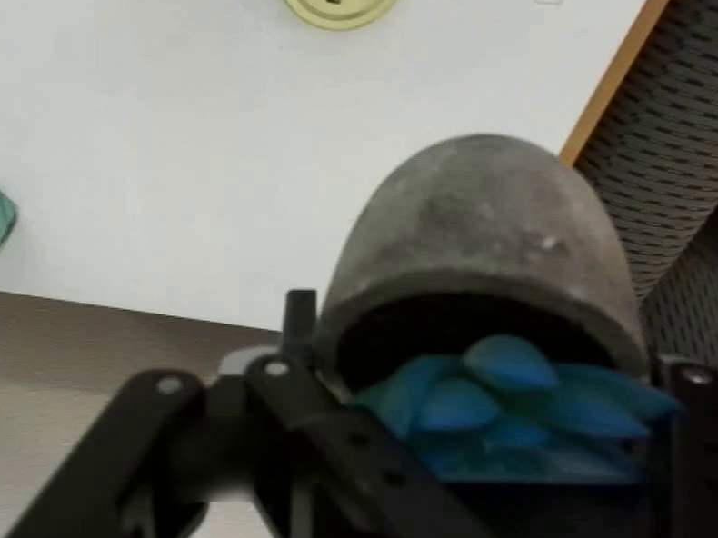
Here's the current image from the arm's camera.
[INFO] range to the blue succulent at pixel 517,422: 10.3 centimetres
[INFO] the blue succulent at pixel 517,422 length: 4.9 centimetres
